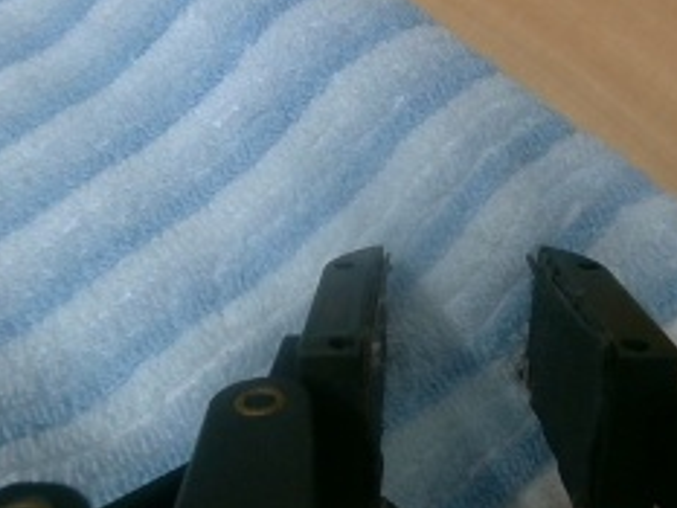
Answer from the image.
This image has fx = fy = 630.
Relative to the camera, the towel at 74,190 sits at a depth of 13.4 cm.
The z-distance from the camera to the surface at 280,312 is 10.8 cm.
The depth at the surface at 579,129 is 12.2 cm.
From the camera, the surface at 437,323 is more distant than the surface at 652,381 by 3.1 cm.
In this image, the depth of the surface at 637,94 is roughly 13.4 cm.
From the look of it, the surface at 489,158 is 11.1 cm from the camera.
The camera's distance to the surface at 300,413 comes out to 6.8 cm.
